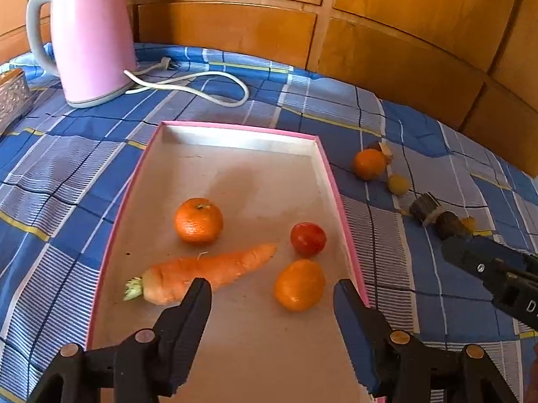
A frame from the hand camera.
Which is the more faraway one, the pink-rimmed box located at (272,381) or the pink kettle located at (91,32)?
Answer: The pink kettle is further away.
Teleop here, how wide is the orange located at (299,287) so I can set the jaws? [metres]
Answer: About 0.040 metres, judging by the image.
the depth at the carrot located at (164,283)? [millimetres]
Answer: Depth: 163 millimetres.
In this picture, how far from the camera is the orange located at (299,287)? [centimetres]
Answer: 17.9 centimetres.
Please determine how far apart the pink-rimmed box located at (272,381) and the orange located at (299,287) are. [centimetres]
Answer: Straight line: 6.9 centimetres.
